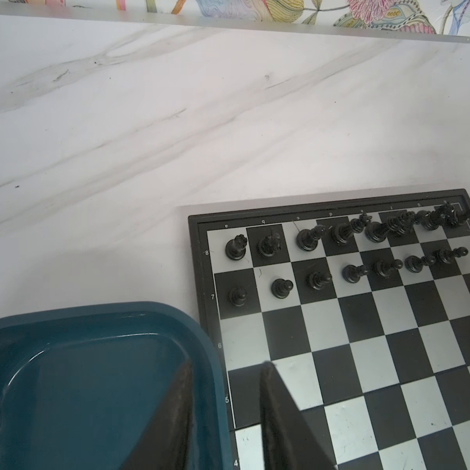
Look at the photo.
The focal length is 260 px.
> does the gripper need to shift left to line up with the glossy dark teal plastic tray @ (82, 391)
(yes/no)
Yes
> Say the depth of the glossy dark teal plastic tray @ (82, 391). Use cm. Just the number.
19.7
